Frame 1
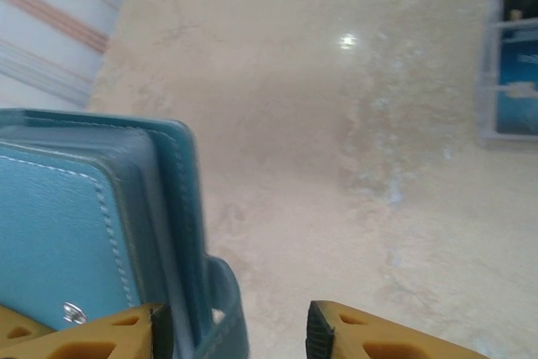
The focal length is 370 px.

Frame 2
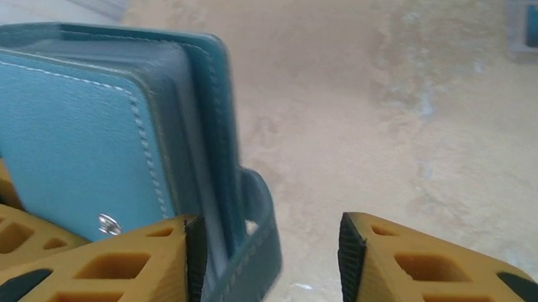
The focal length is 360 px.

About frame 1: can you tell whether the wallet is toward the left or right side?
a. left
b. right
a
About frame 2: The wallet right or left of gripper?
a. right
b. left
b
